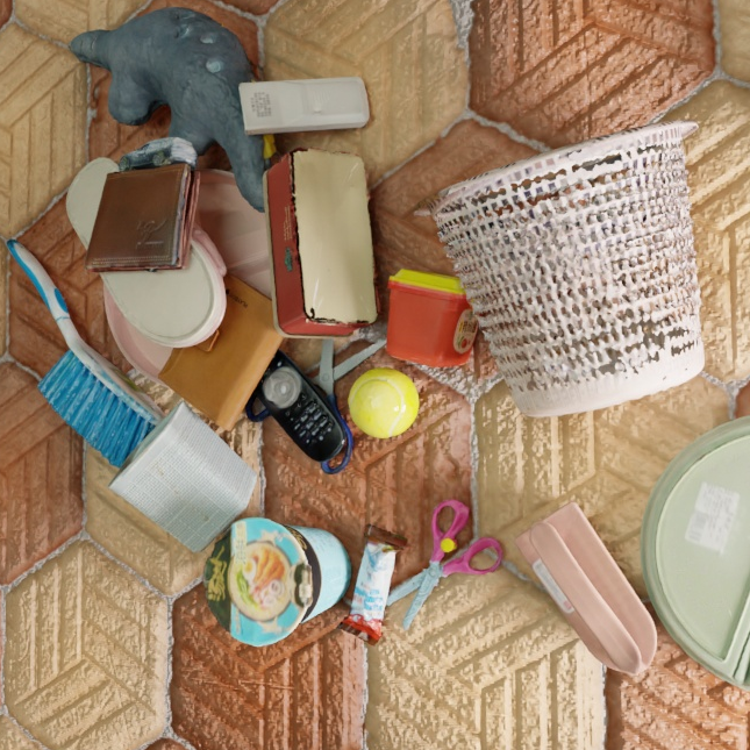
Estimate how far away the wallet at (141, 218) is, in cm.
103.6
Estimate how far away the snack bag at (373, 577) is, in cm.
99.7
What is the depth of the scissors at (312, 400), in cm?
104.4
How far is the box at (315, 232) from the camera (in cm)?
99.3
